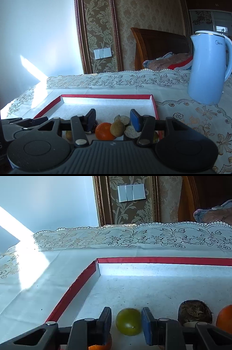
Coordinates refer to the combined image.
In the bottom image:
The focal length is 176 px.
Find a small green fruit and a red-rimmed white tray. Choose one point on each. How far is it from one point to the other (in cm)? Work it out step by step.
Small green fruit: pixel (128, 322), depth ≈ 18.4 cm
Red-rimmed white tray: pixel (175, 261), depth ≈ 29.2 cm
Difference in the image plane ≈ 10.8 cm
Depth difference = 29.2 - 18.4 = 10.8 cm
Distance = √(difference in the image plane² + depth difference²) = √(10.8² + 10.8²) = 15.3 cm
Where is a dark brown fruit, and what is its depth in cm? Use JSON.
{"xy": [195, 312], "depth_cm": 18.5}
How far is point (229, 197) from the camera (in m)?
1.372
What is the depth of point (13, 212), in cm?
67.0
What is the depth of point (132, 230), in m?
0.553
